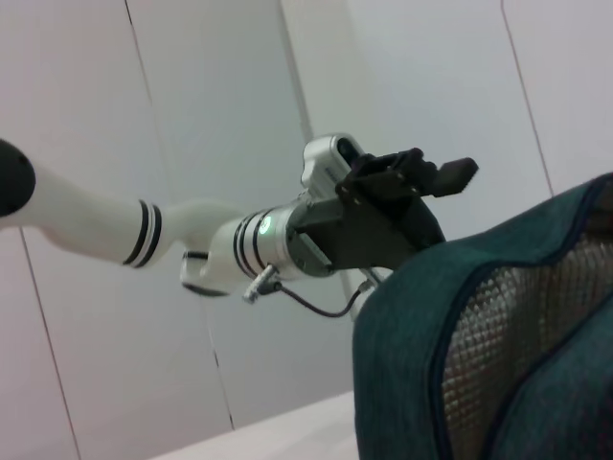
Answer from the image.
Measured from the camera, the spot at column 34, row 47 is 1.35 m away.
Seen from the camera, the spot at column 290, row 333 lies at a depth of 1.46 m.
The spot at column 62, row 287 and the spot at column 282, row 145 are 0.63 m apart.
